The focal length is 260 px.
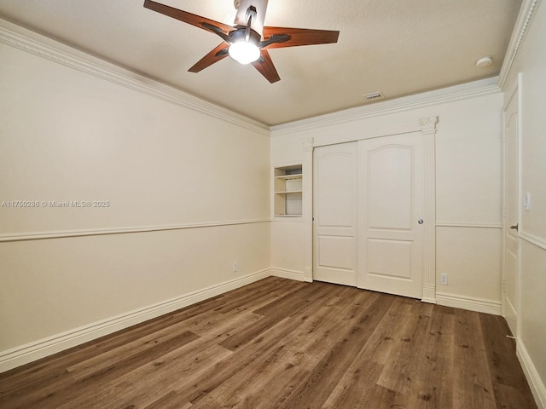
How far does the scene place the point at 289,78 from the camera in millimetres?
2906

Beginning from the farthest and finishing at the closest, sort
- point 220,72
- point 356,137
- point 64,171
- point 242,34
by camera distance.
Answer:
1. point 356,137
2. point 220,72
3. point 64,171
4. point 242,34

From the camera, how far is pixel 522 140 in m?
2.00

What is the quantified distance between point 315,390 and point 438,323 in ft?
5.55

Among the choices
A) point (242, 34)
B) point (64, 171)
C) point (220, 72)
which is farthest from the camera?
point (220, 72)

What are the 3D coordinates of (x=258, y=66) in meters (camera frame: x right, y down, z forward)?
(-0.12, -1.08, 2.05)

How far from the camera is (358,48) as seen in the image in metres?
2.37

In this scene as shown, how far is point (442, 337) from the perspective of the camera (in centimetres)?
239

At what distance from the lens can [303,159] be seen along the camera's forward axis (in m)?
4.29

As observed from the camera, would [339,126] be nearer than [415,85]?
No

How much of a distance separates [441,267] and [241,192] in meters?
2.81

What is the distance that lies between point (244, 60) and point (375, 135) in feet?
8.00

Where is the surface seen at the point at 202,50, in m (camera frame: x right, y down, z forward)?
(-0.64, -1.40, 2.40)

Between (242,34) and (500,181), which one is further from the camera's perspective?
(500,181)

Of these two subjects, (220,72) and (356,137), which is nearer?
(220,72)

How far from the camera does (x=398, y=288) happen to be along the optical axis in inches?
138

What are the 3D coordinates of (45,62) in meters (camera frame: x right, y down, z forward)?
(-1.88, -1.17, 2.18)

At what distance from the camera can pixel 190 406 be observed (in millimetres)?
1598

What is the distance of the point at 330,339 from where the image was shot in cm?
238

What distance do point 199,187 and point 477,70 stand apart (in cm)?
333

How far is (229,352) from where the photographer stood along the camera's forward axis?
218 cm

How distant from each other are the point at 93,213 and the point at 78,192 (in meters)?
0.22

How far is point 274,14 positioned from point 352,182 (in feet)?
8.22
